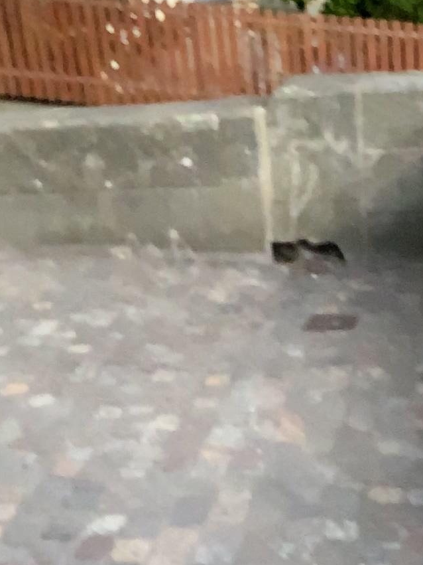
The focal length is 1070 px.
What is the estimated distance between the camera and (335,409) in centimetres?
339

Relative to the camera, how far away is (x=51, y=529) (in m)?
2.84

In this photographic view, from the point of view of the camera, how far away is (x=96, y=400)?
3.63 metres

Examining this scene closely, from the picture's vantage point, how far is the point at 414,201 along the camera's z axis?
4918 mm

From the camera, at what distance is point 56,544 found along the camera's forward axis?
276 cm

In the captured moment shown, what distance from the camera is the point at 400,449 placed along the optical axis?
10.1 feet

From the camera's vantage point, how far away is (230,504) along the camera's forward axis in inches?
113

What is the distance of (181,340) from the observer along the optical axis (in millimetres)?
4113

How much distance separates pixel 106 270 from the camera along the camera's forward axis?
16.6 feet
